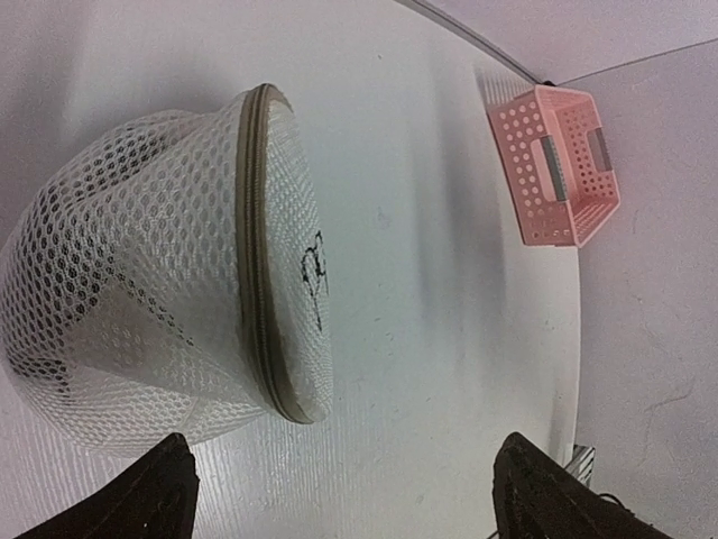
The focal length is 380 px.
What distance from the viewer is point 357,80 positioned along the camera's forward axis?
0.330 metres

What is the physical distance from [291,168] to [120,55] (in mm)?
181

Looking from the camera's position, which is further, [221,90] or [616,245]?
[616,245]

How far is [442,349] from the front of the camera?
0.371m

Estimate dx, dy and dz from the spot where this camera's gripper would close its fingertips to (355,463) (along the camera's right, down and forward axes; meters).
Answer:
(0.005, 0.119, 0.207)

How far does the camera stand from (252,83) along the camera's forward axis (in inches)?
10.56

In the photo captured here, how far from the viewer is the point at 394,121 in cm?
35.4

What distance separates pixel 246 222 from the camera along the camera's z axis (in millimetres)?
108

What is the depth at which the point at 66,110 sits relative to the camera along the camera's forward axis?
18.7 centimetres

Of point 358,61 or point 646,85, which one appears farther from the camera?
point 646,85

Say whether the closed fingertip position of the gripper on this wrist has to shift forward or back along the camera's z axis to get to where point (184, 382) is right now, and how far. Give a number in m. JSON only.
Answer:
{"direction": "forward", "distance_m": 0.038}

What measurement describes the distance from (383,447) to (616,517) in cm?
29.5

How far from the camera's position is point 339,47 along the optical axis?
0.320 metres

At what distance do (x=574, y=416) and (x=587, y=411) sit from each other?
0.049 meters

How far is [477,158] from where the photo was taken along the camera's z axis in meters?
0.433

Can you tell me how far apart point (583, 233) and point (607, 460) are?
487 mm

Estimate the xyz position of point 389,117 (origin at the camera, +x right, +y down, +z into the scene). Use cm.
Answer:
(3.8, -14.1, 35.0)

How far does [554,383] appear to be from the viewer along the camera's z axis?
533 mm

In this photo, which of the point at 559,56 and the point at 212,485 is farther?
the point at 559,56

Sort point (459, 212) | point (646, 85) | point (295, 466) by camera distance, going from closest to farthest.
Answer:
point (295, 466)
point (459, 212)
point (646, 85)

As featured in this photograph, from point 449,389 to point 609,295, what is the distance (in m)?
0.440

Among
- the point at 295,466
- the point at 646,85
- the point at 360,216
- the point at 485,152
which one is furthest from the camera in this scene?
the point at 646,85

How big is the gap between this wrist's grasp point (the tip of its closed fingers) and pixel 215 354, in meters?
0.054

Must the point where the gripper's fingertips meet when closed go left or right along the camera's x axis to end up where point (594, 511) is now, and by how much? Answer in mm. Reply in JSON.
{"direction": "right", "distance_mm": 48}

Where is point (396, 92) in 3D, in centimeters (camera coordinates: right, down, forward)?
(4.7, -17.2, 35.9)

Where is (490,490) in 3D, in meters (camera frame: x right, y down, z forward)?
(0.186, 0.298, 0.421)

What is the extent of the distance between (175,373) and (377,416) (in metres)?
0.229
